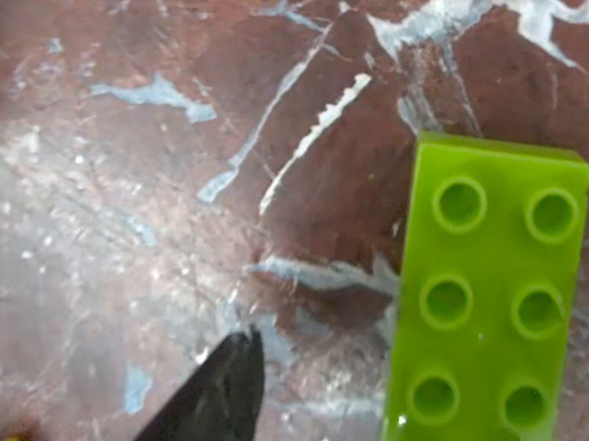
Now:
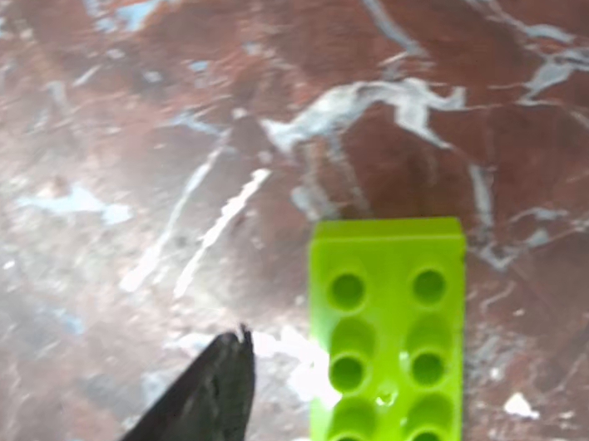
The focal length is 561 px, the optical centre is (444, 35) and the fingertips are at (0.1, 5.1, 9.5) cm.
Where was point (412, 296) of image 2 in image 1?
[532, 221]
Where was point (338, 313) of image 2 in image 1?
[445, 228]
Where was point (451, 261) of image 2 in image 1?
[576, 189]
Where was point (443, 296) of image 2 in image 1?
[567, 226]
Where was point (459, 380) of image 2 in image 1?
[568, 337]
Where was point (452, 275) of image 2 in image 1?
[577, 204]
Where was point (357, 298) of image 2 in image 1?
[470, 213]
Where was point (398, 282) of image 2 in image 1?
[517, 204]
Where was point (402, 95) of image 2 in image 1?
[525, 1]
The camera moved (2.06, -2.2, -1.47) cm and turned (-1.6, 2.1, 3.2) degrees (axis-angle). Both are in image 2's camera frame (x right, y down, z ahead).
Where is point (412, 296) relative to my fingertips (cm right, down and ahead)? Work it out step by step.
Same point in image 1: (532, 221)
Lens distortion: small
Corrected for the turn = (532, 221) rotated by (1.6, -2.1, -3.2) degrees = (520, 198)
Disparity in x = 520 - 412 = 108 px
Pixels from centre = 520 - 444 = 76 px
Depth = (focal length * move right - pixels from centre * move ahead) / disparity = (561 * 2.06 - 76 * (-1.47)) / 108 = (1155.66 - (-111.72)) / 108 = 1267.38 / 108 = 11.7 cm
Right of the camera ~ -0.7 cm
Down from the camera ~ 5.1 cm
Offset = (right, down, depth) - fingertips = (-0.7, 5.1, 11.7) - (0.1, 5.1, 9.5) = (-0.8, 0.0, 2.2) cm
Would closing now pinch that exact spot? no
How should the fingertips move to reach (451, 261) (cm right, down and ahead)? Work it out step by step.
Same point in image 1: (576, 189)
Lens distortion: small
Corrected for the turn = (576, 189) rotated by (1.6, -2.1, -3.2) degrees = (561, 164)
Disparity in x = 561 - 451 = 110 px
Pixels from centre = 561 - 444 = 117 px
Depth = (focal length * move right - pixels from centre * move ahead) / disparity = (561 * 2.06 - 117 * (-1.47)) / 110 = (1155.66 - (-171.99)) / 110 = 1327.65 / 110 = 12.1 cm
Right of the camera ~ 0.2 cm
Down from the camera ~ 4.5 cm
Offset = (right, down, depth) - fingertips = (0.2, 4.5, 12.1) - (0.1, 5.1, 9.5) = (0.1, -0.6, 2.6) cm
Would closing now pinch that exact spot? no
